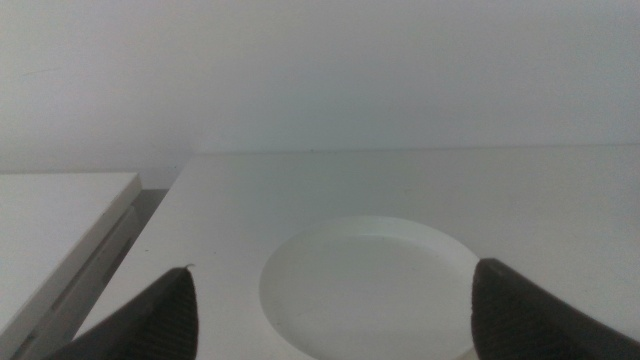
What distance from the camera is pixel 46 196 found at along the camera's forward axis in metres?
0.548

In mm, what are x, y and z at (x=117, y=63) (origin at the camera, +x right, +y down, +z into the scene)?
(-269, -154, 590)

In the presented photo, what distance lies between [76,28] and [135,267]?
0.342 metres

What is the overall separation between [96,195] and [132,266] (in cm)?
17.6

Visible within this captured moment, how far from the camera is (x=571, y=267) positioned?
393 millimetres

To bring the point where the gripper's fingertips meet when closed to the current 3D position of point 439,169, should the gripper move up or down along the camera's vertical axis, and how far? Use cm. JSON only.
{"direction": "up", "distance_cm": 4.5}

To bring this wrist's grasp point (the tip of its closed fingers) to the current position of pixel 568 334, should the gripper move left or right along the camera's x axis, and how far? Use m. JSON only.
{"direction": "right", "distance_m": 0.039}

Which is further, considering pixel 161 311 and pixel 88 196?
pixel 88 196

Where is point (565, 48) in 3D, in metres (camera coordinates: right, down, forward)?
(0.304, -0.169, 0.574)

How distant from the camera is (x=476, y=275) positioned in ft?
0.377

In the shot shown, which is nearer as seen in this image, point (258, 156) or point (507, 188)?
point (507, 188)

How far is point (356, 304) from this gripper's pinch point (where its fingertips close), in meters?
0.251

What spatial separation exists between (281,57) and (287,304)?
343 mm

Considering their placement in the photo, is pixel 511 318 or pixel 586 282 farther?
pixel 586 282

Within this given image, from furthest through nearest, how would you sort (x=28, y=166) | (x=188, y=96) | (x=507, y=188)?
(x=28, y=166), (x=188, y=96), (x=507, y=188)

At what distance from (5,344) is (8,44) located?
41.7cm

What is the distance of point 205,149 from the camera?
0.647 meters

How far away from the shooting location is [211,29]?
1.866ft

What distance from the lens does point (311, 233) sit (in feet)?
1.397

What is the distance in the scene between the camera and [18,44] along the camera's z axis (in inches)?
22.77

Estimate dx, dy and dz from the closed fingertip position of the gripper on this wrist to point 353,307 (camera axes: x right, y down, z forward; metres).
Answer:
(0.019, 0.070, 0.237)

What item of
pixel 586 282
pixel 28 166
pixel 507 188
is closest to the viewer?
pixel 586 282

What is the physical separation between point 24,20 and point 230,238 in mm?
398

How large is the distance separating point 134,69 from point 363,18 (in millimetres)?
303

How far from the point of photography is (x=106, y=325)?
3.40 inches

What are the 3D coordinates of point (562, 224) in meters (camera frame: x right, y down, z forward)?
(0.237, 0.042, 0.453)

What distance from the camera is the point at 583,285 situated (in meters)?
0.372
